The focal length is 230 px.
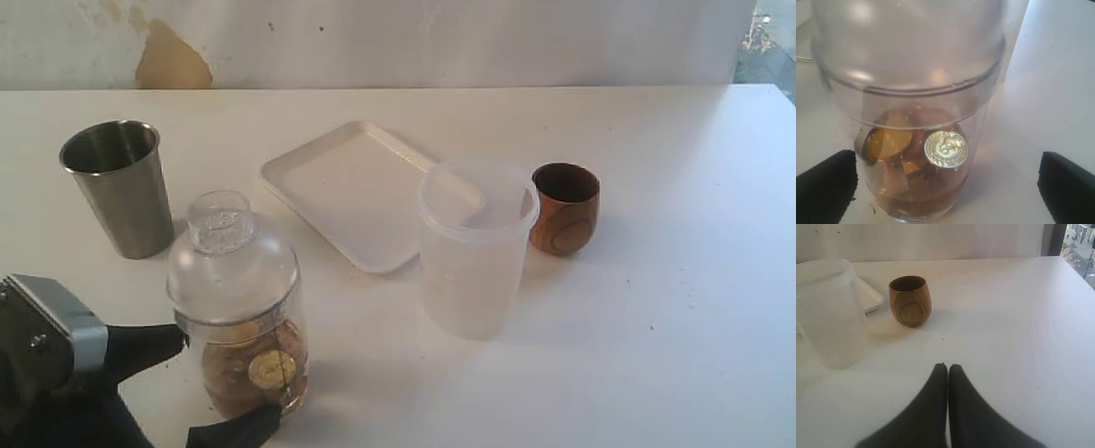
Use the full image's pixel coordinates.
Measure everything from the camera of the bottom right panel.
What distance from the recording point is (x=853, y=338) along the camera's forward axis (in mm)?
359

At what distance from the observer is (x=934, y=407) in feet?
0.254

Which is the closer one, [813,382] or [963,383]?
[963,383]

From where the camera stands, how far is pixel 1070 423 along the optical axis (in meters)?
0.275

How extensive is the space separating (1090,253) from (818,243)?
262.5 centimetres

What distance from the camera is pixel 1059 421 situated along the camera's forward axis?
0.916ft

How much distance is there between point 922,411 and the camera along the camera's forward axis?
0.243 feet

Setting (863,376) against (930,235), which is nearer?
(863,376)

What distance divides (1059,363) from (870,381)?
0.957ft

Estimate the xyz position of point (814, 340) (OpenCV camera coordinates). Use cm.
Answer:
(-18.9, 2.2, 33.6)

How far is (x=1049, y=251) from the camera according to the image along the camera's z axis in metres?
0.757

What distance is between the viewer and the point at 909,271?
0.728 metres

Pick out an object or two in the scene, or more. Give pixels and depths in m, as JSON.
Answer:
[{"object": "wooden cup", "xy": [910, 301], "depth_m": 0.421}]

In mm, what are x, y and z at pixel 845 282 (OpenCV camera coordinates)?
(-135, -58, 314)

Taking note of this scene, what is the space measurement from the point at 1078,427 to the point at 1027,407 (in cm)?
5.8

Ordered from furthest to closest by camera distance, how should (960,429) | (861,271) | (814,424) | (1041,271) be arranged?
(861,271) → (1041,271) → (814,424) → (960,429)

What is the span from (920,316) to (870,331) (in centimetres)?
11.1

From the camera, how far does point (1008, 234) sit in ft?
2.363
